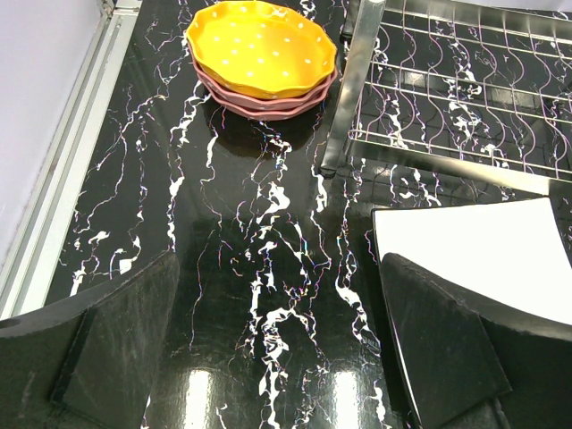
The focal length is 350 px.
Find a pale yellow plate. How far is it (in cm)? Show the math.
Location: (259, 48)
Endpoints: (187, 30), (332, 68)
Apparent size = √((332 − 187)² + (68 − 30)²) = 150 px
Real size ≈ 19.2 cm
Distance from the camera = focal length × real size ÷ apparent size = 350 × 19.2 ÷ 150 = 44.8 cm
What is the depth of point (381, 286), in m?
0.39
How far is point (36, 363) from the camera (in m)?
0.06
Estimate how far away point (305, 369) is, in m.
0.34
